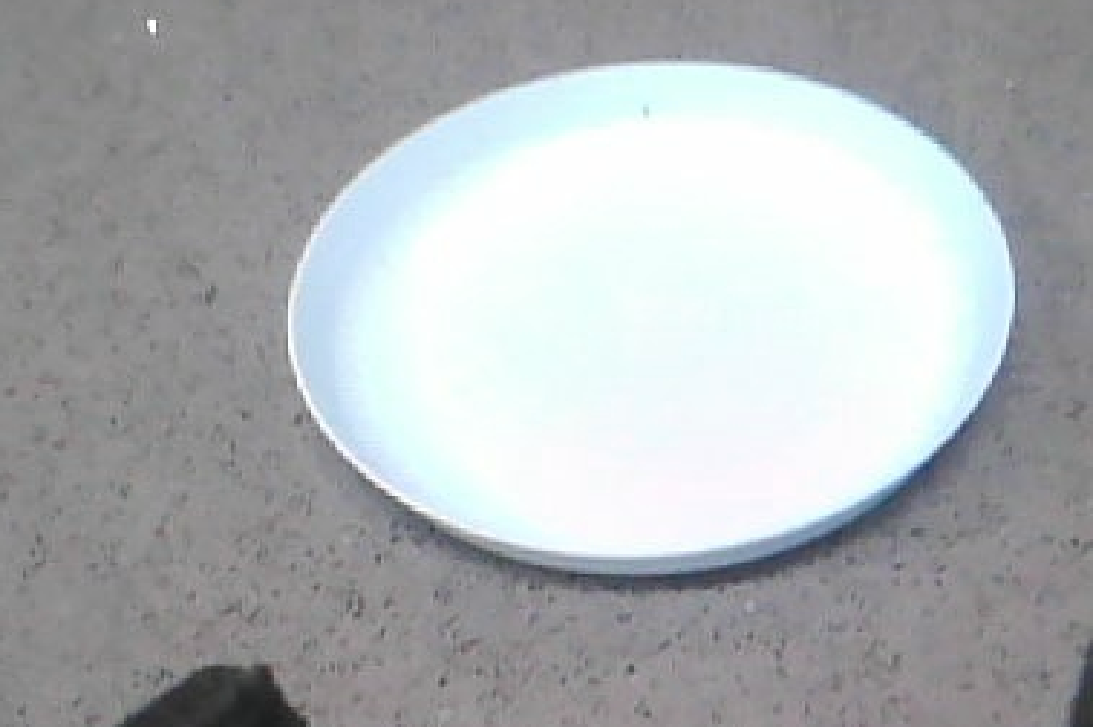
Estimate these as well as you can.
How wide must the gripper open to fit around the plate at (638, 315) in cm? Leave out the unit.
Answer: 18.2
